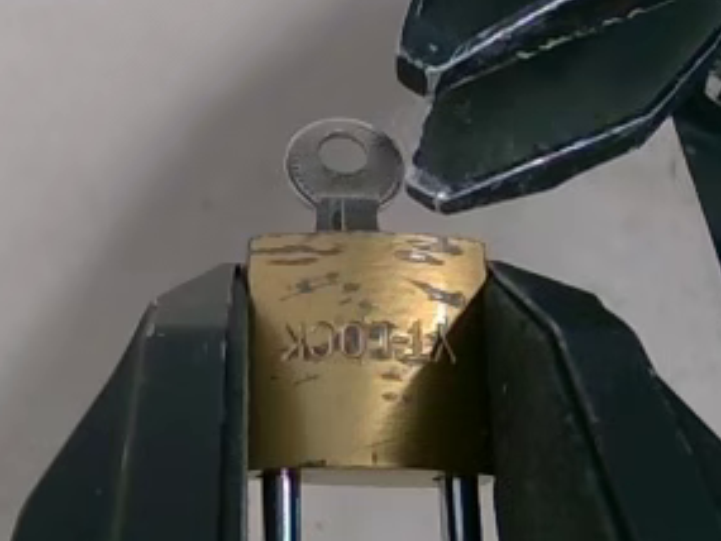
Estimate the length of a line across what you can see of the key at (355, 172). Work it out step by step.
Actual span: about 1.2 cm
Opposite edges: (290, 176), (403, 170)
Apparent span = sqrt((403 - 290)^2 + (176 - 170)^2) = 113 px
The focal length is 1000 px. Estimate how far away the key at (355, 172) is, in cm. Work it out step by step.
Depth = focal length * actual span / apparent span = 1000 * 1.2 / 113 = 10.6 cm
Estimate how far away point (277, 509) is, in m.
0.088
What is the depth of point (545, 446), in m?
0.075
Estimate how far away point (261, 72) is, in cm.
28.2
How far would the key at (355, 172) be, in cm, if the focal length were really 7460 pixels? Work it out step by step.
Depth = focal length * actual span / apparent span = 7460 * 1.2 / 113 = 79.2 cm
